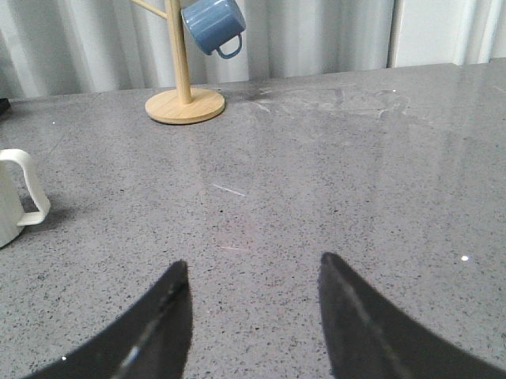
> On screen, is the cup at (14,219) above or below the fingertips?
above
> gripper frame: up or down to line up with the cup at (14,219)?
down
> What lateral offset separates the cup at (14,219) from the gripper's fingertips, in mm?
left by 226
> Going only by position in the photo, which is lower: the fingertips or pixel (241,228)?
the fingertips
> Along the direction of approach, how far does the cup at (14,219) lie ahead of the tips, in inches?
9.2
